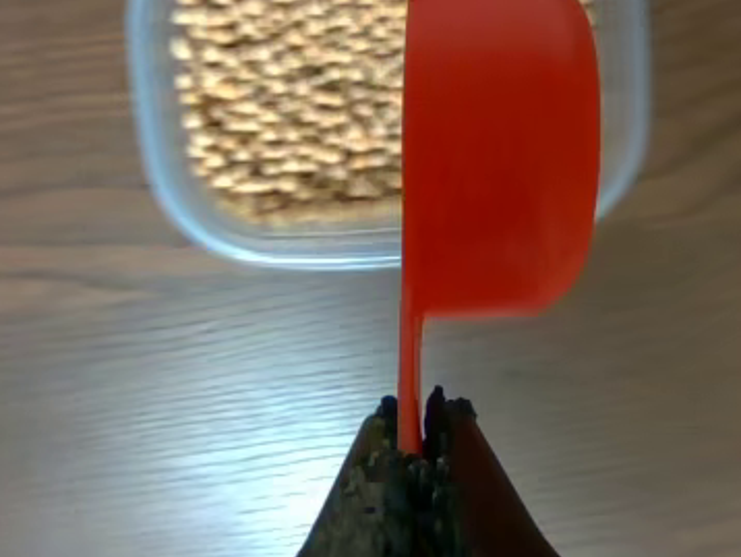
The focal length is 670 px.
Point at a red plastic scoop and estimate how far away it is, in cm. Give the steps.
Location: (499, 129)
Edges: (404, 206), (592, 210)
Size in the image = sqrt((592 - 404)^2 + (210 - 206)^2) = 188 px
Physical size ≈ 2.6 cm
Depth = focal length * physical size / size in the image = 670 * 2.6 / 188 = 9.3 cm
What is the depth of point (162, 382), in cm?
30.0
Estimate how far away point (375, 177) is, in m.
0.238
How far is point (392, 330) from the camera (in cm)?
29.7
